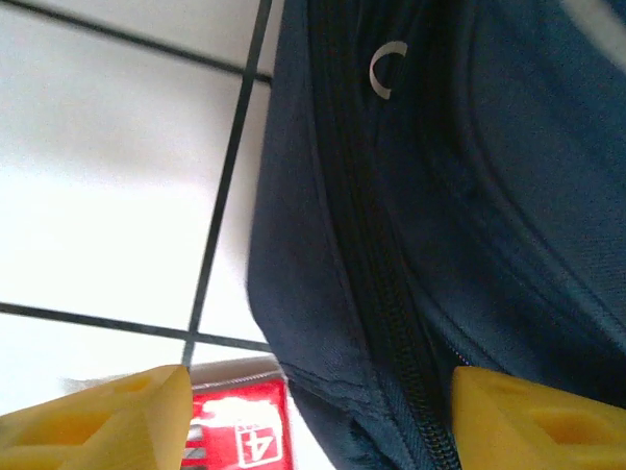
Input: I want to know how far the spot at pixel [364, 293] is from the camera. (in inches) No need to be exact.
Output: 3 in
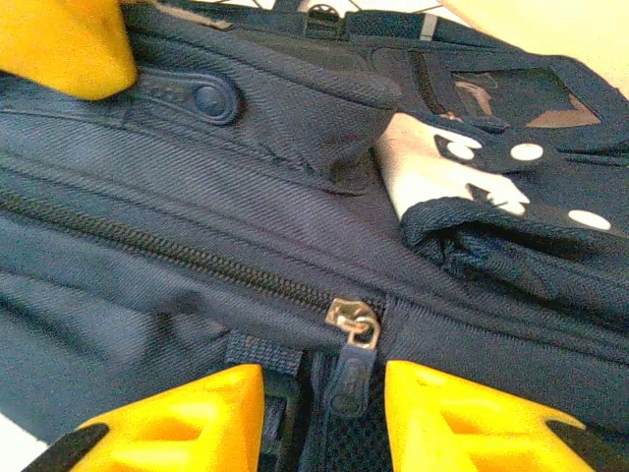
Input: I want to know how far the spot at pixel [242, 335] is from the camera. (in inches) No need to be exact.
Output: 4 in
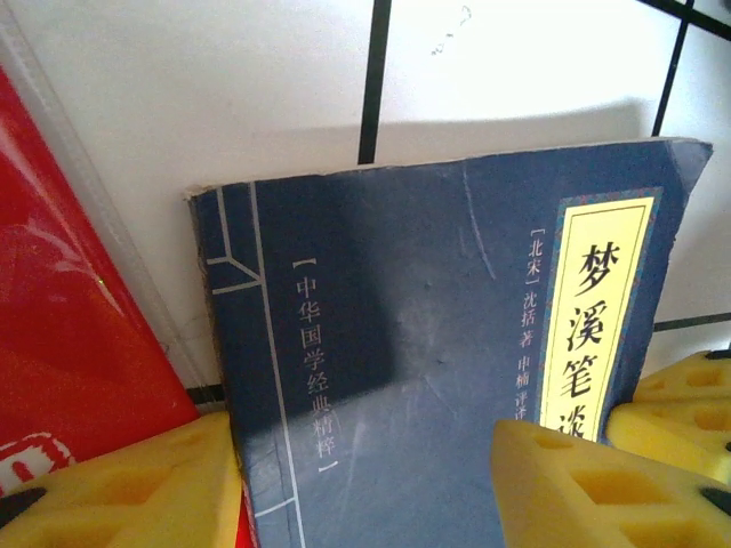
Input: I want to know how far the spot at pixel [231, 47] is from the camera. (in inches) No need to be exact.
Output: 3 in
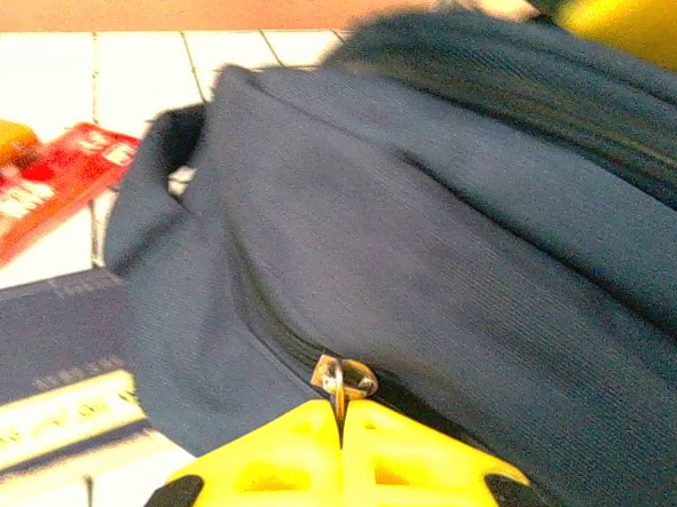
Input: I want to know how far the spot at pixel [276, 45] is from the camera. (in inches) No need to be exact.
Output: 23 in
